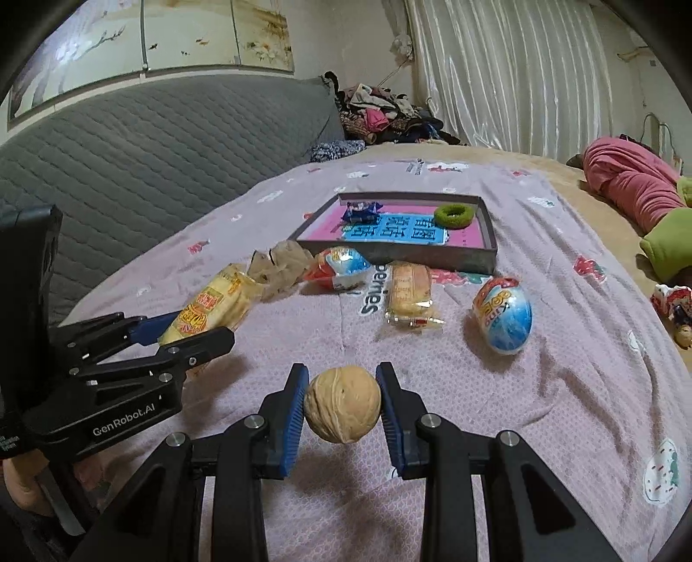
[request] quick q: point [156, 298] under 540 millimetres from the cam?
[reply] Yes
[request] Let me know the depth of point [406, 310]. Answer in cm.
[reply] 22.8 centimetres
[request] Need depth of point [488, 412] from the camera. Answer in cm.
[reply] 15.8 centimetres
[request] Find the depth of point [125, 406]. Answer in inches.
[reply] 3.0 inches
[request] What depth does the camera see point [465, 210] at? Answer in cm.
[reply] 41.8 centimetres
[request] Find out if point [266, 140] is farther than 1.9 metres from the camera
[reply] No
